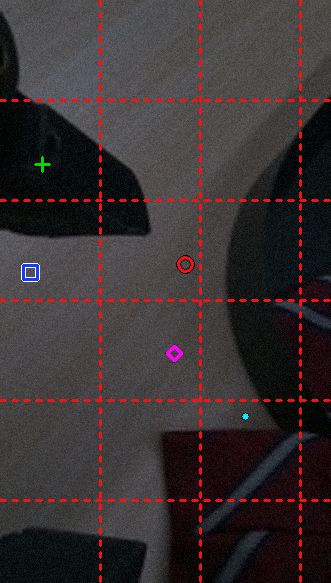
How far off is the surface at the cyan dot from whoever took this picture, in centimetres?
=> About 19.5 centimeters.
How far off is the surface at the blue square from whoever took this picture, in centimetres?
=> About 18.7 centimeters.
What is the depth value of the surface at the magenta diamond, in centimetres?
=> About 19.5 centimeters.
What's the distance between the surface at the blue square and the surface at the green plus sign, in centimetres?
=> About 12.2 centimeters.
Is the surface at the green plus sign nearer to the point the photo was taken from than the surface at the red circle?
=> Yes.
